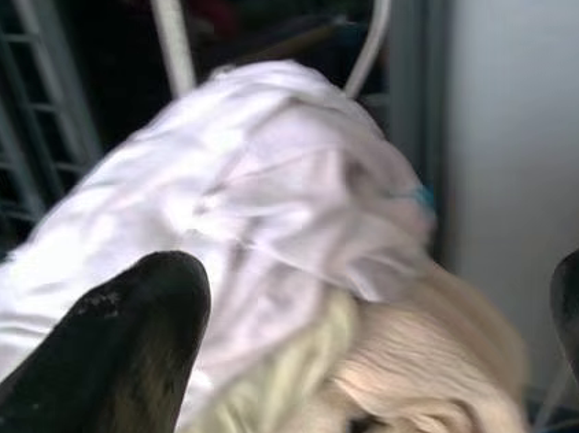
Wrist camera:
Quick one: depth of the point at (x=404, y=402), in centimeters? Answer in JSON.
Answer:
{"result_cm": 28.3}
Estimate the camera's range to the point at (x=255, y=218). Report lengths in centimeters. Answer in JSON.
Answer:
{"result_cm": 27.5}
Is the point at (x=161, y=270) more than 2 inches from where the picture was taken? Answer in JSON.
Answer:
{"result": true}
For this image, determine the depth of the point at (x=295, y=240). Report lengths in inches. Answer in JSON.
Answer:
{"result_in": 10.5}
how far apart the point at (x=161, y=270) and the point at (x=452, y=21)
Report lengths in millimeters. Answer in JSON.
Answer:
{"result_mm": 776}
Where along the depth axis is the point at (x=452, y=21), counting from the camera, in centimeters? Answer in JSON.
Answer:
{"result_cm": 77.2}
